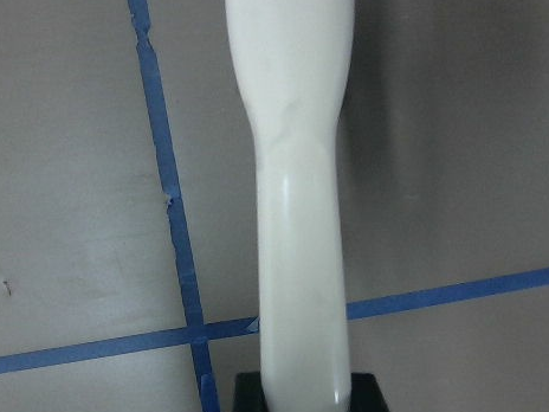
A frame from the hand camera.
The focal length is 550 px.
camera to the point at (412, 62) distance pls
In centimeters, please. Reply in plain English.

The point at (412, 62) has a depth from the camera of 30.1 cm.

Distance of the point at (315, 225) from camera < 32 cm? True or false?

True

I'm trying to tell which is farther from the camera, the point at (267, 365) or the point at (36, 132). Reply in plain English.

Seen from the camera, of the point at (267, 365) and the point at (36, 132) the further one is the point at (36, 132).

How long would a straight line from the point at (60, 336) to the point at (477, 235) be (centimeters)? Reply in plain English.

The distance of the point at (60, 336) from the point at (477, 235) is about 24.6 cm.

